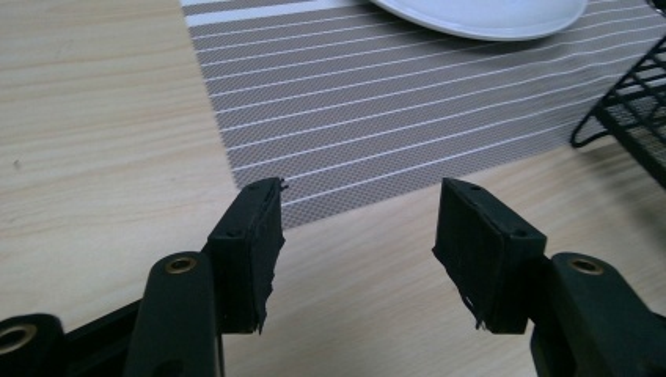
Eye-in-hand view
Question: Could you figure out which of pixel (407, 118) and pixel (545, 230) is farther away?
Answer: Pixel (407, 118).

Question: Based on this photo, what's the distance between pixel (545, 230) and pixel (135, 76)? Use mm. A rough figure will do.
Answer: ~231 millimetres.

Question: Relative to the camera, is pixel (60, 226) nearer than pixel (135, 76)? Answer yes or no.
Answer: Yes.

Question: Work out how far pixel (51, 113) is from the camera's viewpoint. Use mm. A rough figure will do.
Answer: ~170 millimetres.

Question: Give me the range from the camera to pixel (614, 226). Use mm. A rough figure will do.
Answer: ~172 millimetres.

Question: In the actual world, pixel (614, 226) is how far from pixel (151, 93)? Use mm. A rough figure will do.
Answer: ~252 millimetres.

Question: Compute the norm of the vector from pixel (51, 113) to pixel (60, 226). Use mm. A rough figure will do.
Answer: ~66 millimetres.

